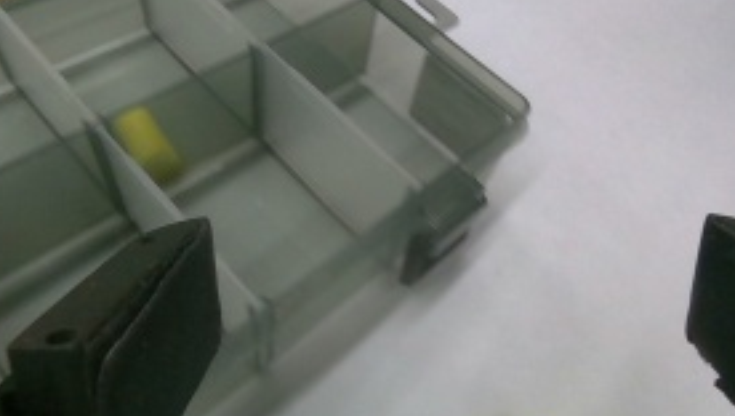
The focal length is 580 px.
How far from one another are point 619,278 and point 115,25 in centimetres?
19.4

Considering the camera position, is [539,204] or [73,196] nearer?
[73,196]

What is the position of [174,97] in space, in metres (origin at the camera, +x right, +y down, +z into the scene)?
(-0.050, -0.029, 0.153)

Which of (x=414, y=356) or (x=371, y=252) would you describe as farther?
(x=414, y=356)

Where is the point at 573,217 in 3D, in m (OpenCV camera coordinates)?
(0.073, 0.003, 0.200)

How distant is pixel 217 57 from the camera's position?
18.5cm

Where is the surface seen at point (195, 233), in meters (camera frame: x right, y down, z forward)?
(-0.025, 0.004, 0.086)

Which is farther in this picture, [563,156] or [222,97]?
[563,156]

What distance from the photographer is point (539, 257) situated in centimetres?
18.9

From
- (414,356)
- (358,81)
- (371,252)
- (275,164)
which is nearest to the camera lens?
(371,252)

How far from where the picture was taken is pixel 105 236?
167mm

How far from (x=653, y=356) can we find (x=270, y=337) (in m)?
0.120

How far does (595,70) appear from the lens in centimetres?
24.5

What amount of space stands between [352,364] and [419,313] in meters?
0.025

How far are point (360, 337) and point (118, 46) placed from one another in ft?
0.438

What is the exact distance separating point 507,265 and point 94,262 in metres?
0.123

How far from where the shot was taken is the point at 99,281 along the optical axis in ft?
0.240

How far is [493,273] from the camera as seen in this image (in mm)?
183

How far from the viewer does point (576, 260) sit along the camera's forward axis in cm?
19.0

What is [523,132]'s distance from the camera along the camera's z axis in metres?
0.172

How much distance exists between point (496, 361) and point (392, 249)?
0.048 meters

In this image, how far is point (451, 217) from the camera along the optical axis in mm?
153

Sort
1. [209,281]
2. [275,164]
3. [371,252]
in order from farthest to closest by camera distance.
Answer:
1. [275,164]
2. [371,252]
3. [209,281]
